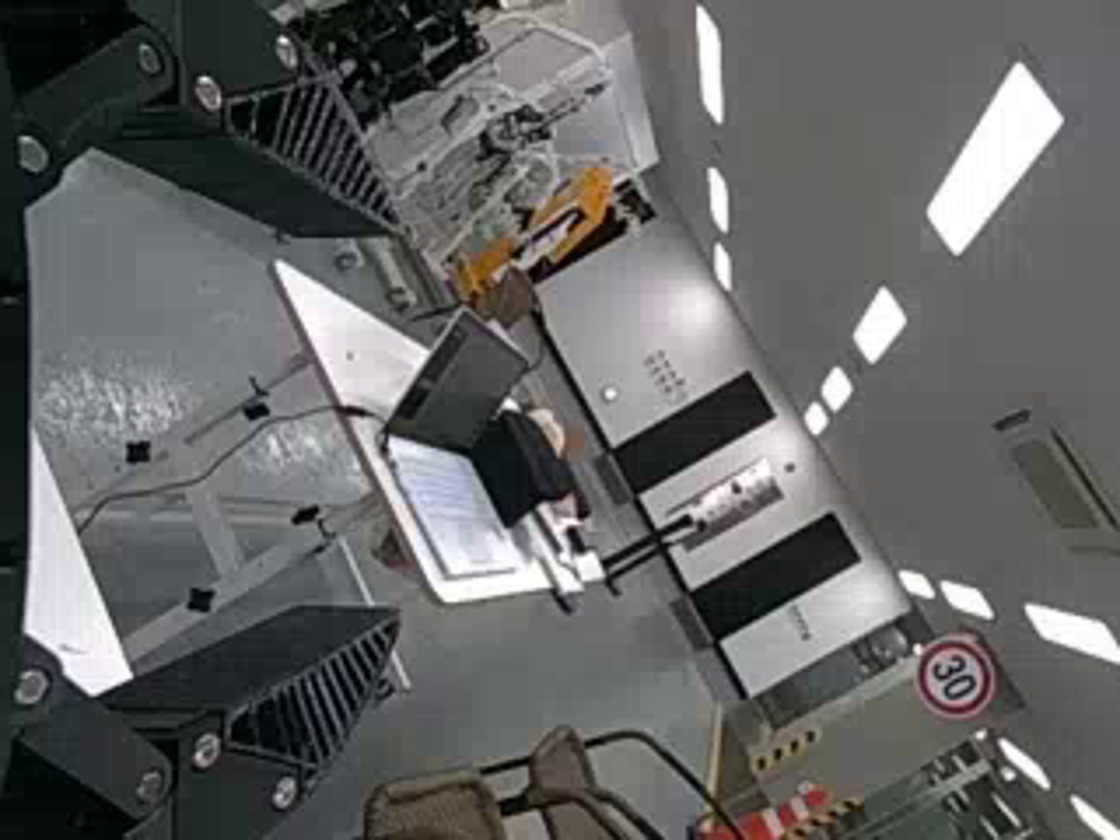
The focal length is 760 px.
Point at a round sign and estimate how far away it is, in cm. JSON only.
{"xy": [957, 666], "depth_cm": 450.3}
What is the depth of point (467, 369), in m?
1.251
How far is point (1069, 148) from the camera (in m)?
2.653
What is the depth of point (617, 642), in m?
5.473
